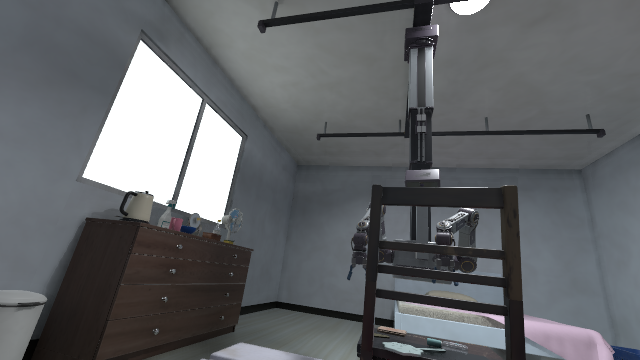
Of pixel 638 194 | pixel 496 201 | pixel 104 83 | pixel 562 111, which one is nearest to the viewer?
pixel 496 201

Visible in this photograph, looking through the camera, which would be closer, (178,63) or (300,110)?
(178,63)

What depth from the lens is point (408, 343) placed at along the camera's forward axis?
2.895ft

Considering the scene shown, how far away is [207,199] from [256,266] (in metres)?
1.48

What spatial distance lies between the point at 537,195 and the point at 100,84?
553.4 centimetres

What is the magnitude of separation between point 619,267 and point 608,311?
63.9 cm

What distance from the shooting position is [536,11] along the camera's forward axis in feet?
6.62

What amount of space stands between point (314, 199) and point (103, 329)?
3886 mm

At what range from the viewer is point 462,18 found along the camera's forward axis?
7.012 ft

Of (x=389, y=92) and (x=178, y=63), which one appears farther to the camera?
(x=389, y=92)

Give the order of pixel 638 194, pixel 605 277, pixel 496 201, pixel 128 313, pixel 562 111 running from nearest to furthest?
pixel 496 201, pixel 128 313, pixel 562 111, pixel 638 194, pixel 605 277

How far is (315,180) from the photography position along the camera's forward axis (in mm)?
5303

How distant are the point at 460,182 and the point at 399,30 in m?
3.17

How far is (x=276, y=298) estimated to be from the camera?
15.405 feet

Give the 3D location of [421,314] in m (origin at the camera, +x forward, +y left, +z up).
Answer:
(2.381, -0.887, -1.175)

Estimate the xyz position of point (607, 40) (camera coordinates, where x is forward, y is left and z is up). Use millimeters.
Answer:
(2166, -2284, 1108)

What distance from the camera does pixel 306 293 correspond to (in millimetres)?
4619

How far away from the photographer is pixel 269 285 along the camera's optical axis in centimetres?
441.4

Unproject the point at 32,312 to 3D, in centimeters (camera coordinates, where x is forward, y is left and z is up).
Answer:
(126.8, 133.7, -61.6)

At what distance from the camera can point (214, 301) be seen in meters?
2.33

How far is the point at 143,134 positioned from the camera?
2.21 m

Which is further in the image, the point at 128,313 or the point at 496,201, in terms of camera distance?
the point at 128,313

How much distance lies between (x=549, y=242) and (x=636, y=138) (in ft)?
5.45
